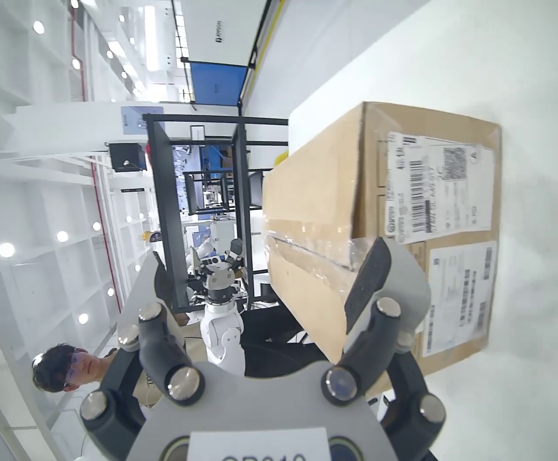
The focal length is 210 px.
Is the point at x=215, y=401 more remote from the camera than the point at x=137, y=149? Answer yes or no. no
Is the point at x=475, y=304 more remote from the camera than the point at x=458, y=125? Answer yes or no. yes
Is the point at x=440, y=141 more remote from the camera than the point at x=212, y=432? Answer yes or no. yes
